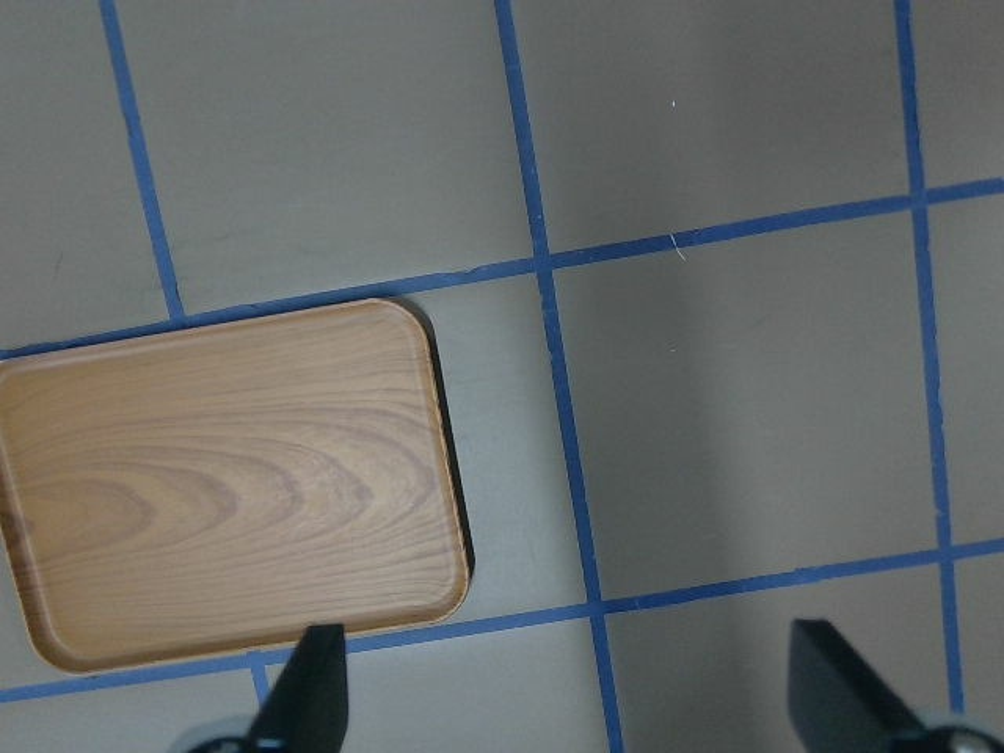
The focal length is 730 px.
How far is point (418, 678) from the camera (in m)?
0.511
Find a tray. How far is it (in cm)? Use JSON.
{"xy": [221, 487], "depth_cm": 49.0}
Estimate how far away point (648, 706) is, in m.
0.512
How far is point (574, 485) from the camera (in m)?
0.489
